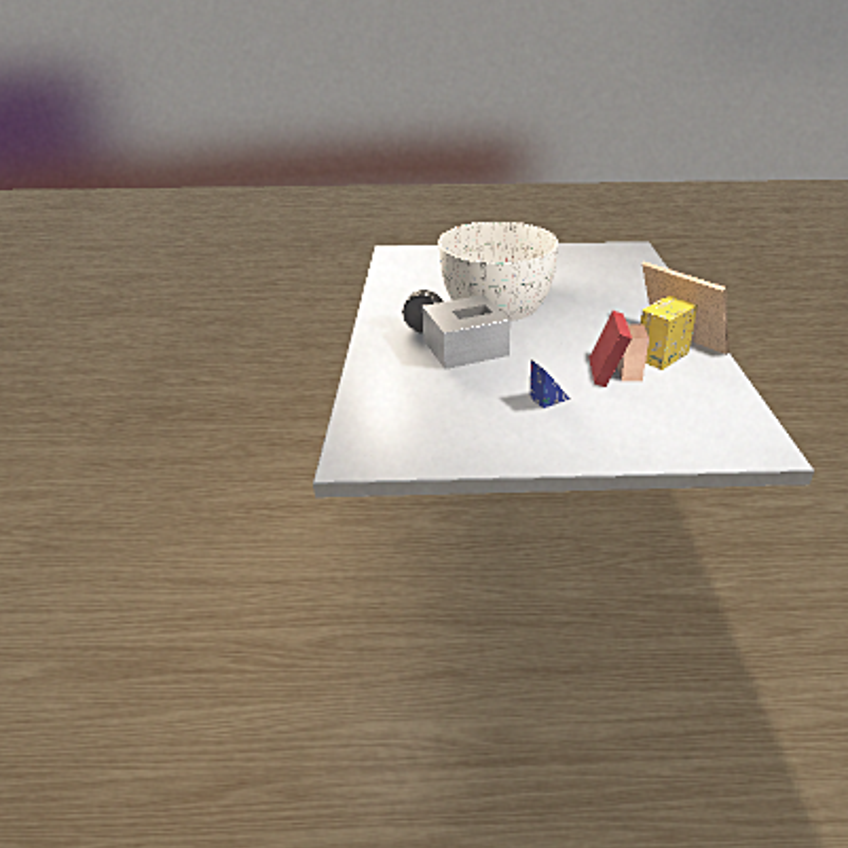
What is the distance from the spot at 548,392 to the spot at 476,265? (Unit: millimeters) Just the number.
334

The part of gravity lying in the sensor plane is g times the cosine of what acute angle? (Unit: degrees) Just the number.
36

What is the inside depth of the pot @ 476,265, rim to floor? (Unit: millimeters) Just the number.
140

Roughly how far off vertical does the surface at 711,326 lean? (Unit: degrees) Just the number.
25

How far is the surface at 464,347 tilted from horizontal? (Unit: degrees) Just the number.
90

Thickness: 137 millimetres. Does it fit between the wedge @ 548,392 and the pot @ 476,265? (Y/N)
Y

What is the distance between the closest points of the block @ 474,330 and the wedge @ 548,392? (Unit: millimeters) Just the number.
138

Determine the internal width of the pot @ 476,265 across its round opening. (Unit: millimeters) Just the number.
243

